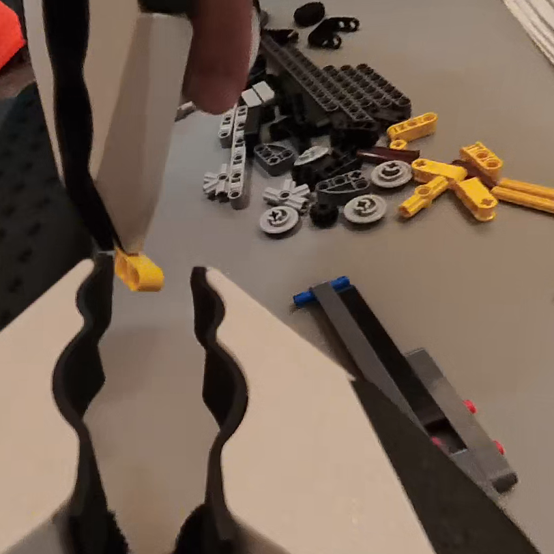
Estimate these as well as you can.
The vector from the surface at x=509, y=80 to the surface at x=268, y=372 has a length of 28.4 cm.
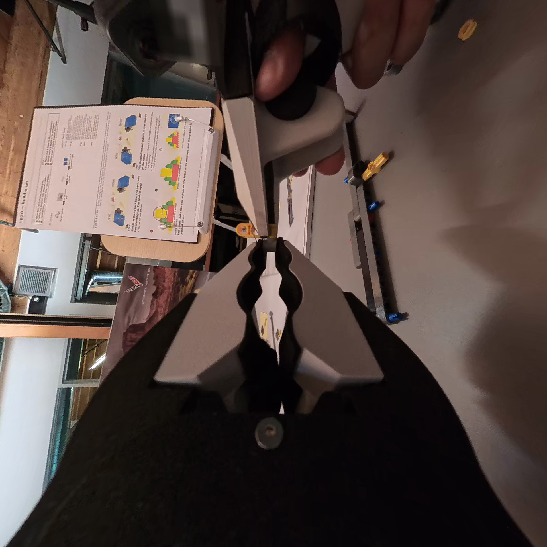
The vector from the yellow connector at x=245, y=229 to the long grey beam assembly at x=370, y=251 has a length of 10.0 cm.
